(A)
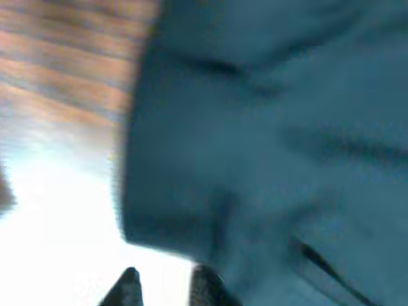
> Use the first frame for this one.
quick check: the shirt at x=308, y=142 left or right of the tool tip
right
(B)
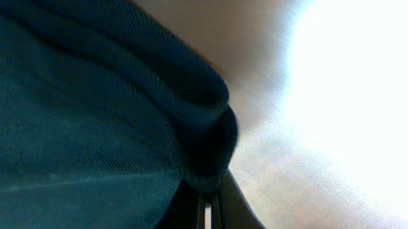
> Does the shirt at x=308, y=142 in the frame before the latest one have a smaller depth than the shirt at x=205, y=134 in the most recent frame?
no
